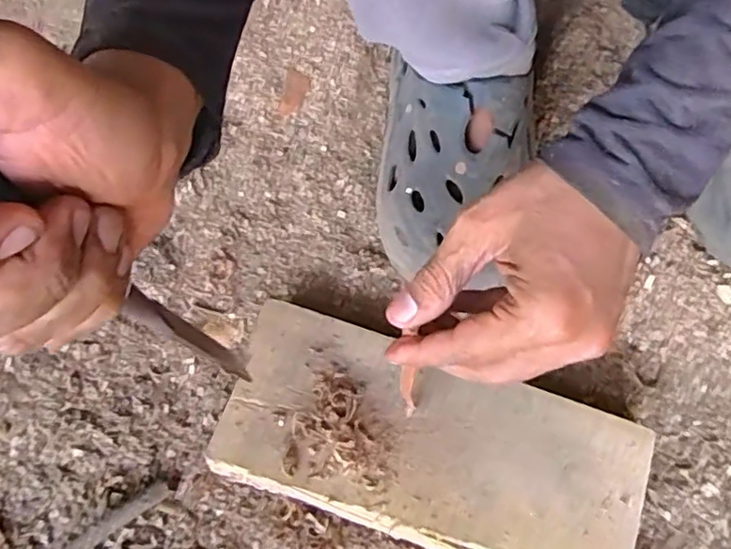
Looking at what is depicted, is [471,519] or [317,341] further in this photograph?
[317,341]

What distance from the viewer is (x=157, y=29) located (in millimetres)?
224

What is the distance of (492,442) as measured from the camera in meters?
0.373

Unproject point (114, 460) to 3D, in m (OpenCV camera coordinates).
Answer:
(-0.169, 0.124, 0.417)

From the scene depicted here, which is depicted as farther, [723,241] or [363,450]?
[723,241]

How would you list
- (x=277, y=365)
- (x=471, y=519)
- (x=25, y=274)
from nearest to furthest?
(x=25, y=274) → (x=471, y=519) → (x=277, y=365)

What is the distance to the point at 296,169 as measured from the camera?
49.5 centimetres

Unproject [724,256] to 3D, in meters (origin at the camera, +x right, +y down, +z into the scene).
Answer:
(0.251, -0.013, 0.411)

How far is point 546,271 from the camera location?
0.250m

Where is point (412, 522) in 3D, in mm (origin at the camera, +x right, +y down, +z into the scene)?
(28, 144, 357)

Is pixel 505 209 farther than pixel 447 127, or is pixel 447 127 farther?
pixel 447 127

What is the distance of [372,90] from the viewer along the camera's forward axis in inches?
20.35

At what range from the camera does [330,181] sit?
483mm

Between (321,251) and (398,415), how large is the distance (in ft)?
0.472

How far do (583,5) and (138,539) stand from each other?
1.778 ft

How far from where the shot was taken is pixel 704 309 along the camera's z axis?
1.388 feet

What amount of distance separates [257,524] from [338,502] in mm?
64

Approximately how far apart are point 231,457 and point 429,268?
18.9 centimetres

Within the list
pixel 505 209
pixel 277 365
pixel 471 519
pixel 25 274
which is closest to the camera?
pixel 25 274

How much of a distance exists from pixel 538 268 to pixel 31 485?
1.213 ft

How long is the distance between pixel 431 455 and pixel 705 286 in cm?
23.7

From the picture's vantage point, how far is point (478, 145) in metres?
0.419

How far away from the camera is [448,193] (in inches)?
16.36
